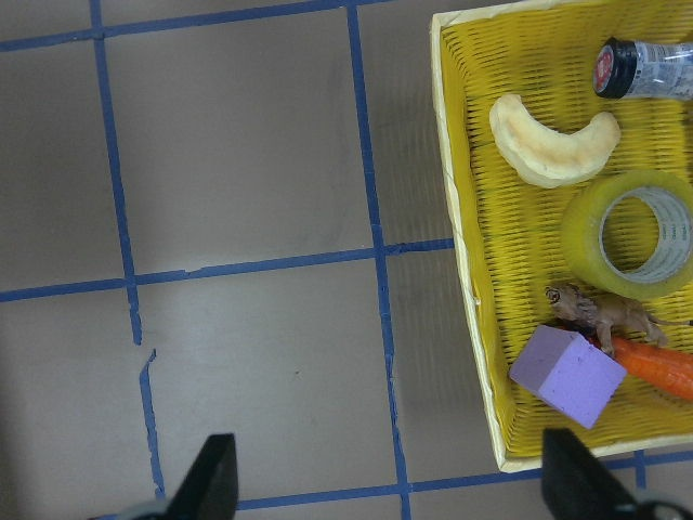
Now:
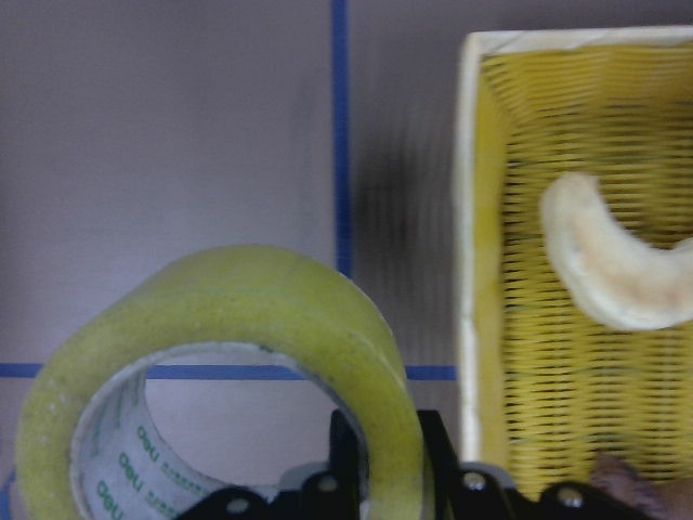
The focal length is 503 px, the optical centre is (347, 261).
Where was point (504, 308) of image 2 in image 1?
[476, 192]
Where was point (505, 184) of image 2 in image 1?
[466, 111]
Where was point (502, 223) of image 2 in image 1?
[468, 136]
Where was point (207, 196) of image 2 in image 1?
[277, 141]
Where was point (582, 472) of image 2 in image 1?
[543, 300]
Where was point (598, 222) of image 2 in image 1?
[524, 119]
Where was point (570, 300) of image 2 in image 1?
[516, 180]
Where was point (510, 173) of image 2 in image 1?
[468, 104]
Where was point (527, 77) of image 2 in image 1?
[469, 39]
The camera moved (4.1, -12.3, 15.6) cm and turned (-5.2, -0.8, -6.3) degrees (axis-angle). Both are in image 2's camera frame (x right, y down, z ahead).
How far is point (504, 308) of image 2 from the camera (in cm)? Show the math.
Match in image 1: (476, 192)
Lens distortion: small
Corrected for the turn = (476, 192) rotated by (5.2, 0.8, 6.3) degrees = (495, 160)
Shift in y = 160 - 308 = -148 px
Pixels from centre = 160 - 261 = -101 px
Depth = (focal length * move down - pixels from centre * move ahead) / shift = (503 * (-12.3) - (-101) * 15.6) / (-148) = (-6186.9 - (-1575.6)) / (-148) = -4611.3 / (-148) = 31.2 cm
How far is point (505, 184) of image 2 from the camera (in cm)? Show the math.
Match in image 1: (466, 111)
Lens distortion: small
Corrected for the turn = (466, 111) rotated by (5.2, 0.8, 6.3) degrees = (496, 74)
Shift in y = 74 - 184 = -110 px
Pixels from centre = 74 - 261 = -187 px
Depth = (focal length * move down - pixels from centre * move ahead) / shift = (503 * (-12.3) - (-187) * 15.6) / (-110) = (-6186.9 - (-2917.2)) / (-110) = -3269.7 / (-110) = 29.7 cm
